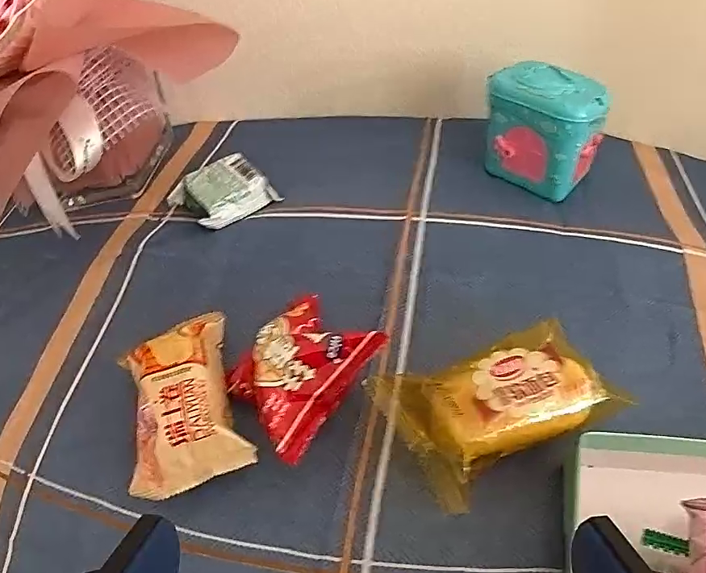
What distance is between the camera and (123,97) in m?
0.309

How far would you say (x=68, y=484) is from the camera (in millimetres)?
226

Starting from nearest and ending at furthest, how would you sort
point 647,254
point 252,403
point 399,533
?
point 399,533 → point 252,403 → point 647,254

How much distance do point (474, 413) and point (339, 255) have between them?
159 millimetres

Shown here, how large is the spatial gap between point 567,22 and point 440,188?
0.663ft

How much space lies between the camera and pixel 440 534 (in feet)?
0.648

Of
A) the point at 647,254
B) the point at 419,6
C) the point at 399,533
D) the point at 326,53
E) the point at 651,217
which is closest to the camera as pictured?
the point at 399,533

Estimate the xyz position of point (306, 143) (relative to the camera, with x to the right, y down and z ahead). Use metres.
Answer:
(-0.042, -0.130, 0.432)

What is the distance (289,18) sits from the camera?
0.406 meters

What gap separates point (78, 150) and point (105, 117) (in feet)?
0.106

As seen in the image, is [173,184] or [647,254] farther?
[173,184]

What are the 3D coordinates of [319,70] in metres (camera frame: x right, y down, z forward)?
(-0.032, -0.208, 0.441)

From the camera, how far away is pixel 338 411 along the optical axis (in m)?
0.246

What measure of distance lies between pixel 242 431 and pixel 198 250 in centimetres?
15.2

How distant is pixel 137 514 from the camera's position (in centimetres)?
21.3

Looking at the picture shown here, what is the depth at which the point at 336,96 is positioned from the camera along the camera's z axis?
45.6cm

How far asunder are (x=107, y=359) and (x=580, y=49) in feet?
1.474

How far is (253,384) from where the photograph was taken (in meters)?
0.227

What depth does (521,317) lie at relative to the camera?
0.900 ft

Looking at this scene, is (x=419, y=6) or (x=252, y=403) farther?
(x=419, y=6)

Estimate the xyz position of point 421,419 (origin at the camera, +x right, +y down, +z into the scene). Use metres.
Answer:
(0.030, 0.058, 0.209)

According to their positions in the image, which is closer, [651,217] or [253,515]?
[253,515]

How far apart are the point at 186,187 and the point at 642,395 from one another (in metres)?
0.344
